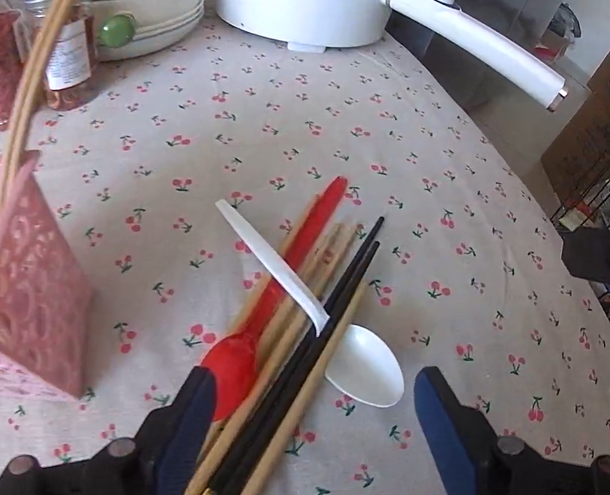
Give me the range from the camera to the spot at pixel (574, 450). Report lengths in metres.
0.170
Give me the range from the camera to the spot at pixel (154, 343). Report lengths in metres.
0.178
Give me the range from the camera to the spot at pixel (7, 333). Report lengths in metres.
0.092
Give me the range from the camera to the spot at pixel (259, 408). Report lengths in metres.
0.166
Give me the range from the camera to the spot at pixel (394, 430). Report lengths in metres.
0.173
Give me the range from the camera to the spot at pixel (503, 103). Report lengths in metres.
1.112
